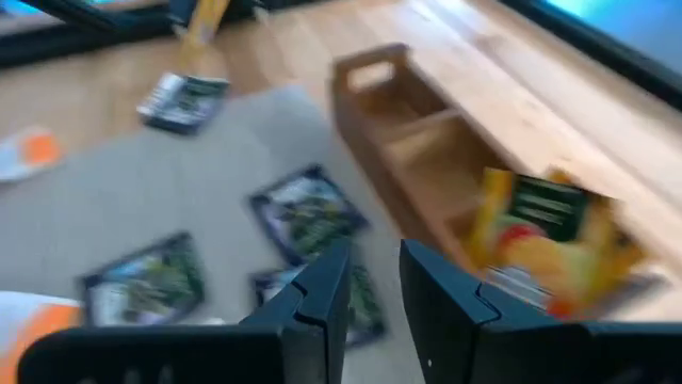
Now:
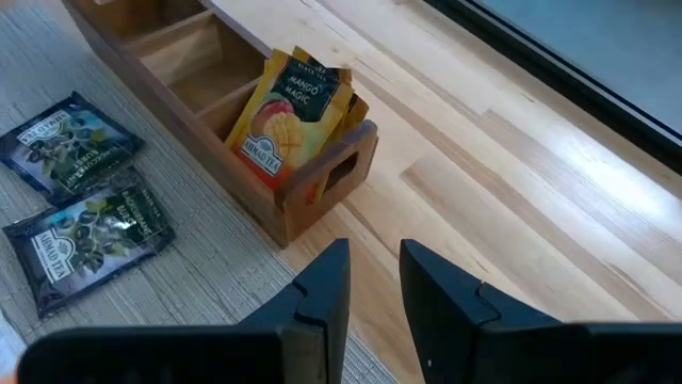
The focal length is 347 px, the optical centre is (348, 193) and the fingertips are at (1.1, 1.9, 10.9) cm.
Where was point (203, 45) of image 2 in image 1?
[436, 141]
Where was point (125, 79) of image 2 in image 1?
[360, 159]
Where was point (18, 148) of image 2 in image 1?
[273, 205]
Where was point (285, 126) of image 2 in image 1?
[537, 253]
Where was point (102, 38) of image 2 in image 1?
[353, 119]
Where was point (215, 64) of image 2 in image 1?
[440, 158]
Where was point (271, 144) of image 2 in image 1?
[528, 275]
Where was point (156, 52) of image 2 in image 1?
[397, 141]
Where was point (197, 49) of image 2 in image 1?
[431, 144]
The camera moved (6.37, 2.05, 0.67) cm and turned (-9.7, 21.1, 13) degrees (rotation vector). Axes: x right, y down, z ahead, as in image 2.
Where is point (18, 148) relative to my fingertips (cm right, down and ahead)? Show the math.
In image 1: (273, 205)
Lens distortion: small
Without the rotation = (273, 205) rotated by (9.7, -21.1, -13) degrees = (119, 179)
Parallax in x = 119 - 18 = 101 px
Pixels from centre = 119 - 348 = -229 px
Depth = (focal length · move right - pixels from centre · move ahead) / parallax = (347 · 6.37 - (-229) · 0.67) / 101 = (2210.39 - (-153.43)) / 101 = 2363.82 / 101 = 23.4 cm
Right of the camera ≈ -22.5 cm
Down from the camera ≈ -3.0 cm
Offset = (right, down, depth) - fingertips = (-22.5, -3.0, 23.4) - (1.1, 1.9, 10.9) = (-23.6, -4.9, 12.5) cm
Between the fingers? no
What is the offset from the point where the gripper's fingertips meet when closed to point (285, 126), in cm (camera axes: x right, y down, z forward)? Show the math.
In image 1: (537, 253)
Lens distortion: small
Without the rotation = (537, 253) rotated by (9.7, -21.1, -13) degrees = (395, 165)
Parallax in x = 395 - 285 = 110 px
Pixels from centre = 395 - 348 = 47 px
Depth = (focal length · move right - pixels from centre · move ahead) / parallax = (347 · 6.37 - 47 · 0.67) / 110 = (2210.39 - 31.49) / 110 = 2178.9 / 110 = 19.8 cm
Right of the camera = (x - centre x) · depth / focal length = (285 - 348) · 19.8 / 347 = -3.6 cm
Down from the camera = (y - centre y) · depth / focal length = (126 - 193) · 19.8 / 347 = -3.8 cm
Offset = (right, down, depth) - fingertips = (-3.6, -3.8, 19.8) - (1.1, 1.9, 10.9) = (-4.7, -5.7, 8.9) cm
Between the fingers? no
